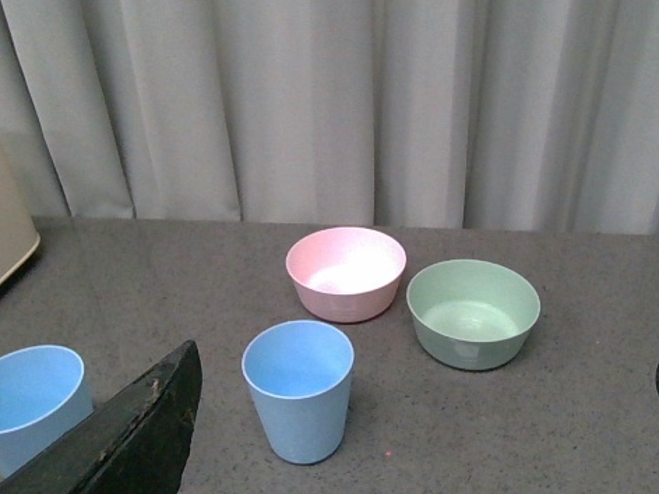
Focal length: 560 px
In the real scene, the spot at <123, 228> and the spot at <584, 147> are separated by 59.2 centimetres, point to point.
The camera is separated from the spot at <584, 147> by 66.5 centimetres.
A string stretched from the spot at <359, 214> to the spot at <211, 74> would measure 24.2 centimetres.
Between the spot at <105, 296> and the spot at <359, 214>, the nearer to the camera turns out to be the spot at <105, 296>.
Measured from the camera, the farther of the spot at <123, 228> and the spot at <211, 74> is the spot at <123, 228>.
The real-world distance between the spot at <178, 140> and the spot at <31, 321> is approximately 24.9 centimetres.
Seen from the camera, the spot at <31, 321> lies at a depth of 58.0 centimetres.
